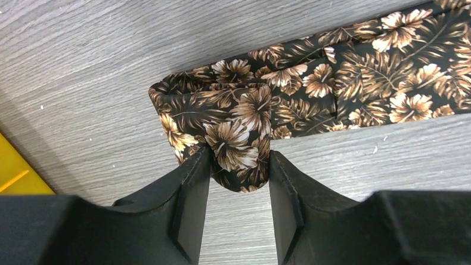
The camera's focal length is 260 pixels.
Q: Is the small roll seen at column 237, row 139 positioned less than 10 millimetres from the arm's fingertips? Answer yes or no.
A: No
